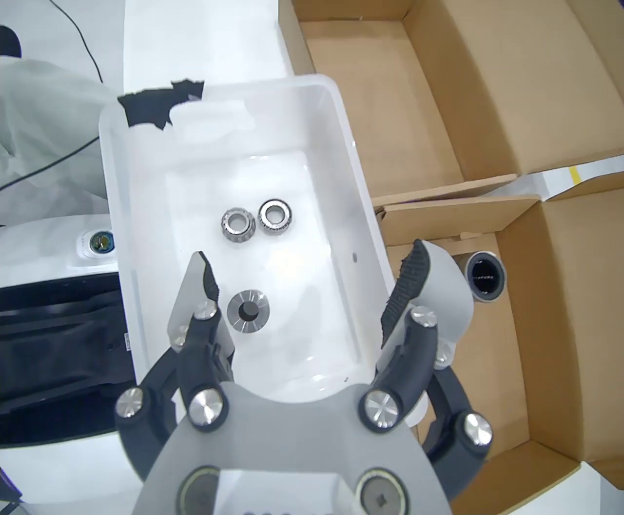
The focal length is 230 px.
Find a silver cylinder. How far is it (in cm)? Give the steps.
Pixel: (484, 270)
Opposite edges: (474, 252), (497, 298)
Span in pixels = √((497 − 474)² + (298 − 252)²) = 51 px
Actual span ≈ 5.0 cm
Distance from the camera = focal length × actual span / span in pixels = 230 × 5.0 / 51 = 22.5 cm
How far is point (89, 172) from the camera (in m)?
0.433
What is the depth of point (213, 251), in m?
0.258
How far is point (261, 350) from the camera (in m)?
0.250
